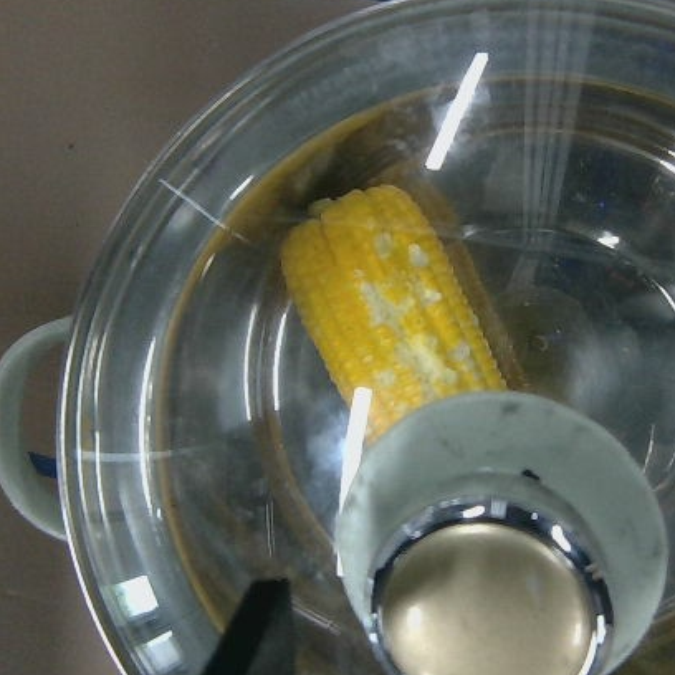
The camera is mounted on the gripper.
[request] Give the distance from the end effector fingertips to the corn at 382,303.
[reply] 10.1 centimetres
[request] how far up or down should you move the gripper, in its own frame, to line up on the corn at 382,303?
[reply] up 5.4 centimetres
